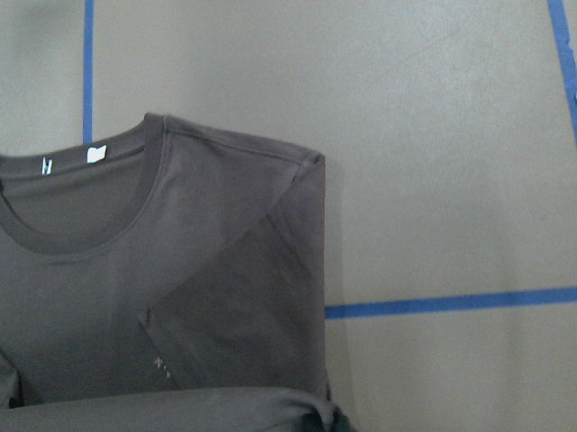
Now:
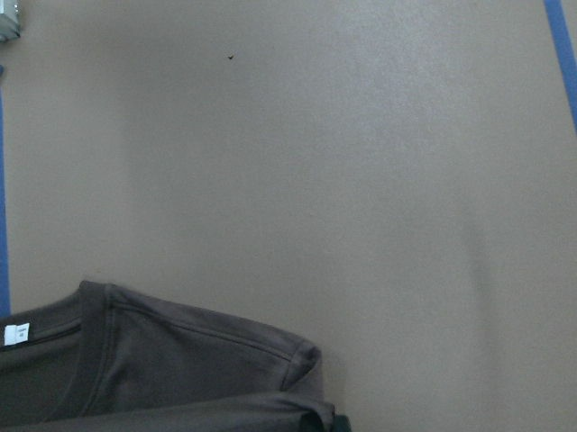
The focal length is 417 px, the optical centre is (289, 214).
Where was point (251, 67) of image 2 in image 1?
out of view
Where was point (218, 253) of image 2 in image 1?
[250, 90]
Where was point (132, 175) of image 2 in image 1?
[187, 36]
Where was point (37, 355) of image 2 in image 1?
[110, 170]
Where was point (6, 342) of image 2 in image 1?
[89, 160]
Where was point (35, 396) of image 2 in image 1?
[107, 199]
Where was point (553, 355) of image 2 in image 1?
[517, 157]
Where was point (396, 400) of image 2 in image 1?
[385, 195]
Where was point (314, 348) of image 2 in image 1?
[320, 155]
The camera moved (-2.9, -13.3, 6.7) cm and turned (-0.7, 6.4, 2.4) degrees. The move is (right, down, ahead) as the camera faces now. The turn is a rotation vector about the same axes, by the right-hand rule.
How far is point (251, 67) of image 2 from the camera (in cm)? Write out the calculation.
Match in image 1: out of view, so can't triangulate
Estimated depth ≈ 29.5 cm
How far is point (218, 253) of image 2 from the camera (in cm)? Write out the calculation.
Match in image 1: (250, 90)
Lens distortion: small
Without the rotation = (250, 90) rotated by (0.7, -6.4, -2.4) degrees = (197, 85)
Shift in y = 85 - 253 = -168 px
Pixels from centre = 85 - 214 = -129 px
Depth = (focal length * move down - pixels from centre * move ahead) / shift = (417 * (-13.3) - (-129) * 6.7) / (-168) = (-5546.1 - (-864.3)) / (-168) = -4681.8 / (-168) = 27.9 cm
